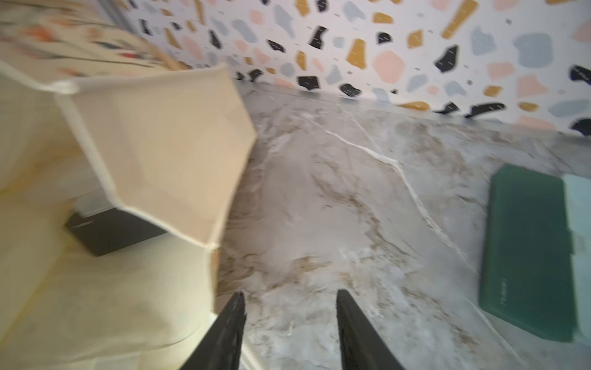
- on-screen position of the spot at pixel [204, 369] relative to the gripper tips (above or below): below
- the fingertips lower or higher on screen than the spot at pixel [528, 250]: lower
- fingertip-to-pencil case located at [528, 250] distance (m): 0.324
